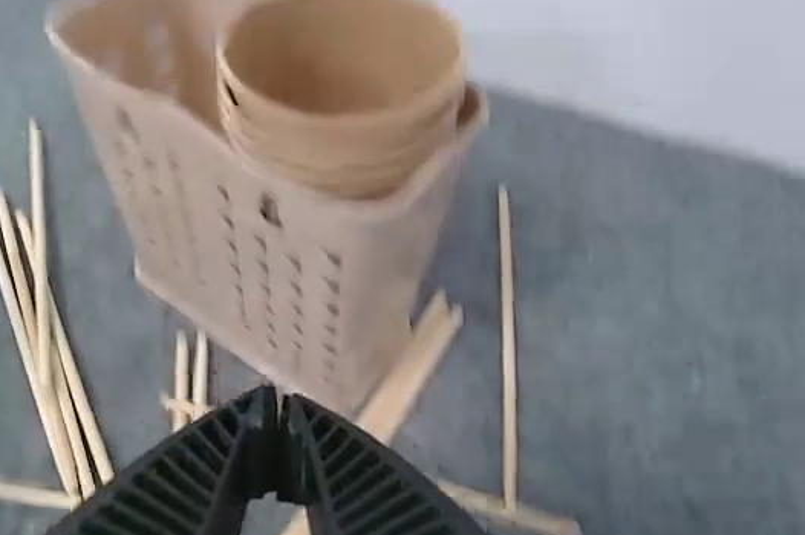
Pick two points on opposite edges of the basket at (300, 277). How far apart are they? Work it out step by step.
Physical span ≈ 15.0 cm
Edge pixels: (73, 88), (427, 261)
Span in pixels = √((427 - 73)² + (261 - 88)²) = 394 px
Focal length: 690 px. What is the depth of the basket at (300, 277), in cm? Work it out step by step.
Distance = focal length · physical span / span in pixels = 690 · 15.0 / 394 = 26.3 cm
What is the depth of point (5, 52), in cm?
44.9
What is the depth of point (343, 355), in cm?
28.9
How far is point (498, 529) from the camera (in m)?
0.300
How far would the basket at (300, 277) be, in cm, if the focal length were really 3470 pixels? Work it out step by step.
Distance = focal length · physical span / span in pixels = 3470 · 15.0 / 394 = 132.1 cm
